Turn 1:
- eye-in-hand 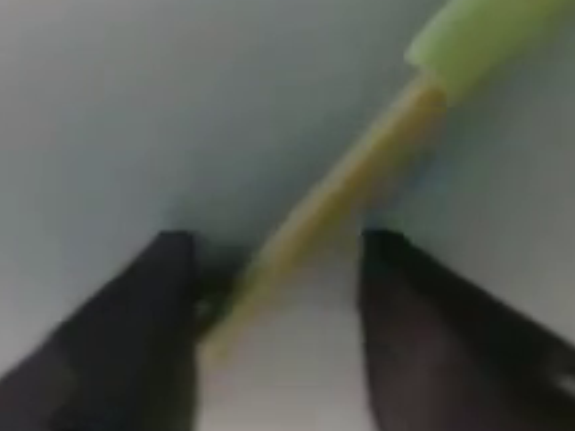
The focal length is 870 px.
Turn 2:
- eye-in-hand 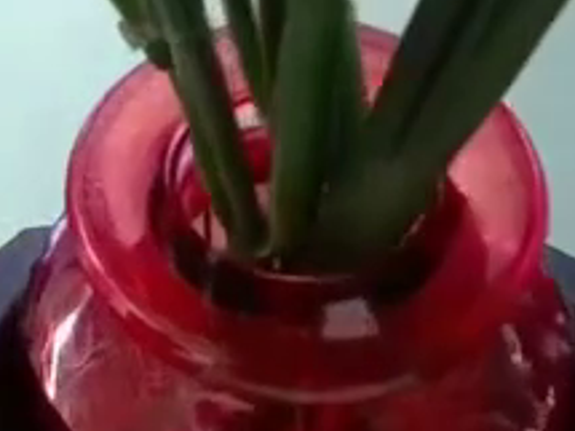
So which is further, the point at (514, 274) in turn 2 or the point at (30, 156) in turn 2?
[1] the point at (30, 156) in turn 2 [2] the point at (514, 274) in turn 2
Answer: [1]
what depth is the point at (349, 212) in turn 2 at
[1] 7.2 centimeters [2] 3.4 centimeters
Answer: [1]
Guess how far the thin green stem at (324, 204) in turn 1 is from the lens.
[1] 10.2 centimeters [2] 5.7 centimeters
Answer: [1]
